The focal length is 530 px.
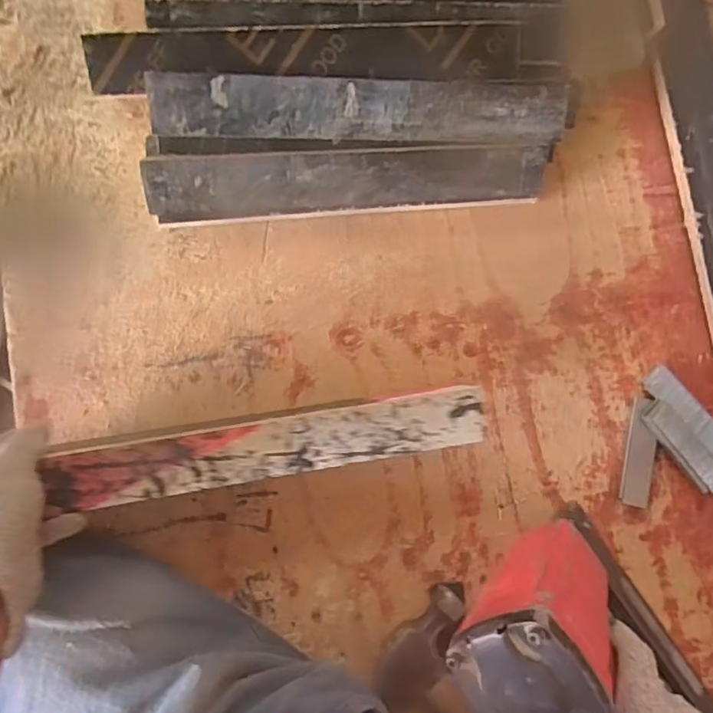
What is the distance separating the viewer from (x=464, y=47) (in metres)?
0.469

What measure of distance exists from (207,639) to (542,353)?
1.294ft

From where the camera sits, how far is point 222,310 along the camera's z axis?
50.5 cm

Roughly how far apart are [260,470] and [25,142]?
1.240 ft

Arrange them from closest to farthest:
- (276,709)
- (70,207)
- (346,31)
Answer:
(276,709) → (346,31) → (70,207)

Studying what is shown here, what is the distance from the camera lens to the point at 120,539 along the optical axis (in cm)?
47.9

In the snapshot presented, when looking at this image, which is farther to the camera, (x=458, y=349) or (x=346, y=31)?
(x=458, y=349)

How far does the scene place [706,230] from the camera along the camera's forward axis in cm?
55.5

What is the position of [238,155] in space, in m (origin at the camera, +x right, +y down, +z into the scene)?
(-0.103, -0.176, 0.465)

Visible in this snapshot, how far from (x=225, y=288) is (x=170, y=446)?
0.163 meters

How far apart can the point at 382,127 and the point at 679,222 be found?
338 mm

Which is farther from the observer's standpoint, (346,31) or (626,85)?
(626,85)

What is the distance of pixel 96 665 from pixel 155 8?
1.670 feet

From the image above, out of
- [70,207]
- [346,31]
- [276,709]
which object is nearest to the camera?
[276,709]

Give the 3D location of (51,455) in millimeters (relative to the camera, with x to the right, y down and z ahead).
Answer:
(-232, 76, 406)

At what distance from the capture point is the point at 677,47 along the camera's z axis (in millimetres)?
556

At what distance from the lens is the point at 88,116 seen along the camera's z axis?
0.508 metres

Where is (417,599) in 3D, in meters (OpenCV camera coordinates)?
(0.058, 0.230, 0.504)

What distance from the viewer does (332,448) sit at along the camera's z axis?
44.6 cm

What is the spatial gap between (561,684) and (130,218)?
499 mm

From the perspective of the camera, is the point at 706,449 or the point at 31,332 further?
the point at 706,449

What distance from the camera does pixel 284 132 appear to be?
0.463 meters

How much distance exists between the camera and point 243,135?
1.505 ft
